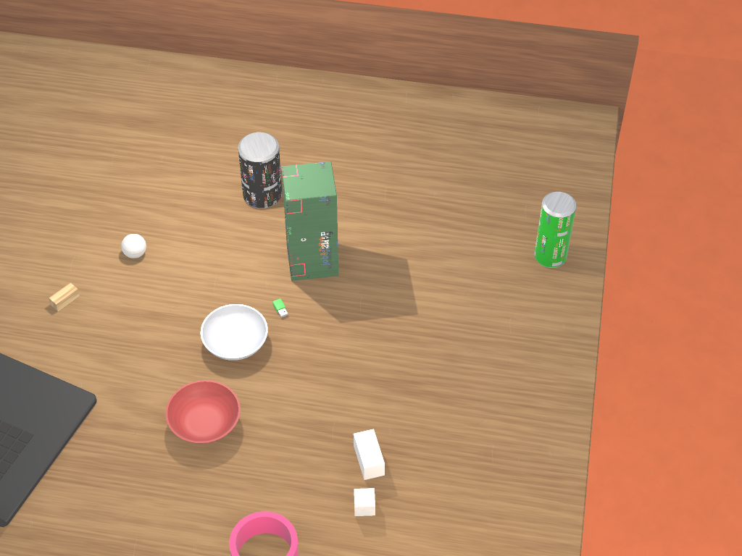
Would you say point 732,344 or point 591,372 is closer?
point 591,372

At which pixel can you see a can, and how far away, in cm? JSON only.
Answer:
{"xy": [260, 169], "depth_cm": 226.2}

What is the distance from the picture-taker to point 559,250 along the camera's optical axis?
2.229m

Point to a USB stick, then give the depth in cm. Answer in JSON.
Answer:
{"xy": [280, 308], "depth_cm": 220.3}

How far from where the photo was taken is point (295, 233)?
2.156m

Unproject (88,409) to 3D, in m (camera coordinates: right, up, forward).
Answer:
(-0.421, -0.196, 2.083)

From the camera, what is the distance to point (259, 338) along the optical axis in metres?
2.165

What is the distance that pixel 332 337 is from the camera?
2180 millimetres

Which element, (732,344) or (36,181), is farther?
(732,344)

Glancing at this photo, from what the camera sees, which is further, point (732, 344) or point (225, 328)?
point (732, 344)

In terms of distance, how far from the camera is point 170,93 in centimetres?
250.9

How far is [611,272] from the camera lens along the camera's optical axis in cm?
305.7

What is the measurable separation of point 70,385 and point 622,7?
203.3 centimetres

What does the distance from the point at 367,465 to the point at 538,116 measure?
2.590 ft

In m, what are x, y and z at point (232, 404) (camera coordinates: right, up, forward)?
(-0.205, -0.188, 2.082)

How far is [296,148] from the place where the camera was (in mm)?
2428

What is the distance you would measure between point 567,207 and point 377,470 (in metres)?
0.511

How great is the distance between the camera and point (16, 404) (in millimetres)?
2087

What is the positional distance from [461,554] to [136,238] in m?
0.737
